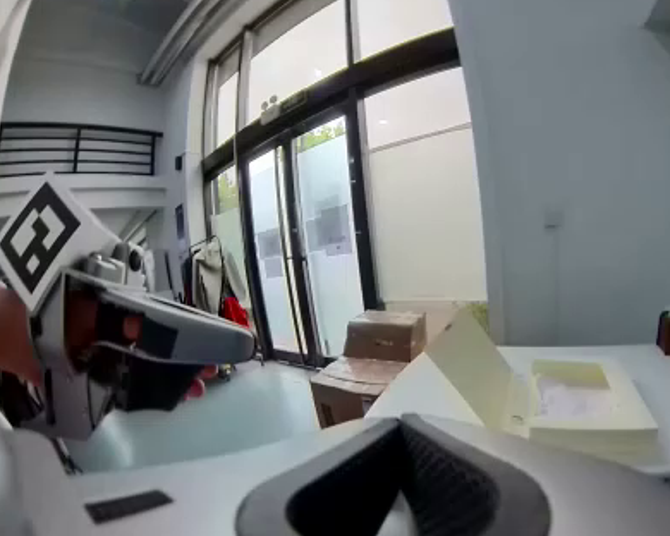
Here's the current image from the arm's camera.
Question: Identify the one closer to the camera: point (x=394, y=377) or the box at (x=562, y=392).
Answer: The box at (x=562, y=392).

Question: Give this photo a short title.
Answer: Open box near glass doors

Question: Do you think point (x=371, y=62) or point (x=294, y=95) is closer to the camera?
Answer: Point (x=371, y=62).

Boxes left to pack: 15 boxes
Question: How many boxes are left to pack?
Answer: There are 15 boxes left to pack.

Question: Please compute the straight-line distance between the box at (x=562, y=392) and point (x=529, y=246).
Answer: Around 0.93 m.

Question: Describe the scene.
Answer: A bright, high-ceilinged room has tall dark-framed glass doors and windows, with cardboard boxes stacked nearby. On the right, an open pale yellow box sits on a white table. Gripper jaws show at the bottom, and another device with a black-and-white square marker is on the left.

